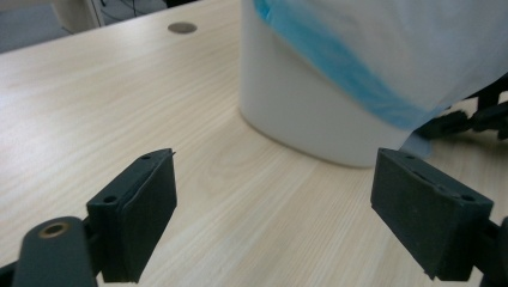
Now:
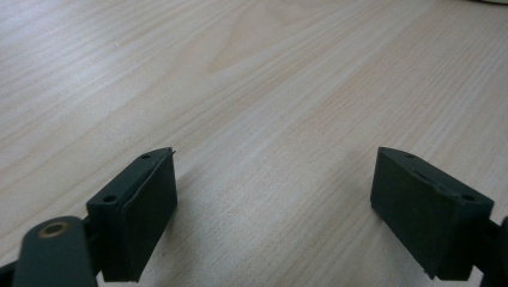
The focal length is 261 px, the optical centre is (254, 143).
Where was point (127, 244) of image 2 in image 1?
on the gripper
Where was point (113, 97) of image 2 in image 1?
hidden
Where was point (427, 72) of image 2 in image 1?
[308, 224]
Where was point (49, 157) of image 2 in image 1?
out of view
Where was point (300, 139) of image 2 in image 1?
out of view
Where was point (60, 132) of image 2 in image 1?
out of view
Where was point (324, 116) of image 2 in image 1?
[235, 273]
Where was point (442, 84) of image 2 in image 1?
[317, 233]
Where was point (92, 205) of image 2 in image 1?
on the gripper
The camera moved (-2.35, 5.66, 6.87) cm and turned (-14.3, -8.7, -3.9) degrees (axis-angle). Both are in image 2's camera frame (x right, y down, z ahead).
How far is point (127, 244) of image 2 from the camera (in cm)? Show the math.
In image 1: it moves with the camera, so can't triangulate
Depth ≈ 6.2 cm
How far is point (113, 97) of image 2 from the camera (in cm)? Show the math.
In image 1: hidden, so can't triangulate
Depth ≈ 13.1 cm
